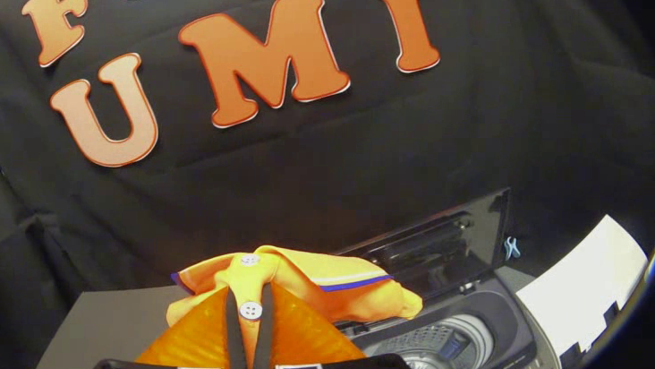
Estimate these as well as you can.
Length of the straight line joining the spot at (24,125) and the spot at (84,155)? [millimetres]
~260 millimeters.
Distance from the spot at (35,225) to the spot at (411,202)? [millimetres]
~1232 millimeters.
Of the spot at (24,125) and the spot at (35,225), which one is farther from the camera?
The spot at (35,225).
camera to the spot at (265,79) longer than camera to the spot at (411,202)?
Nope.
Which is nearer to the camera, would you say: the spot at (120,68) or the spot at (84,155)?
The spot at (120,68).
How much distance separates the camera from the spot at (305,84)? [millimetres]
~654 millimeters.
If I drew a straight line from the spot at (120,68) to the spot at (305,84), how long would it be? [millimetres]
~465 millimeters.
